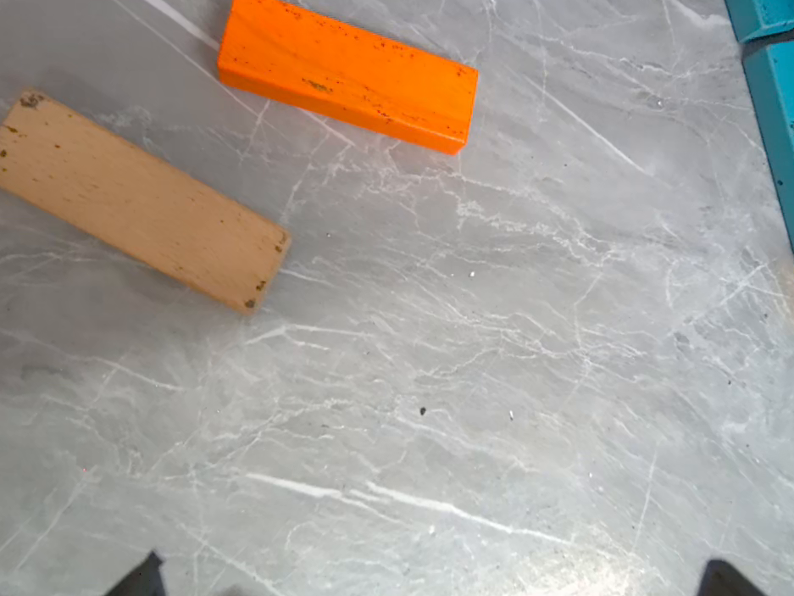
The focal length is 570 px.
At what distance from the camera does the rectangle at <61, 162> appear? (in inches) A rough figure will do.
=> Maybe 7 in.
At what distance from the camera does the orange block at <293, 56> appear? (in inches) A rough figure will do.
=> Maybe 8 in.
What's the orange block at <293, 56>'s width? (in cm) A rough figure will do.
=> Around 3 cm across.
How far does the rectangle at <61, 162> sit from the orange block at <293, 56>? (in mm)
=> My estimate is 78 mm.
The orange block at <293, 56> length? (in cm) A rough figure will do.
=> That's around 9 cm.
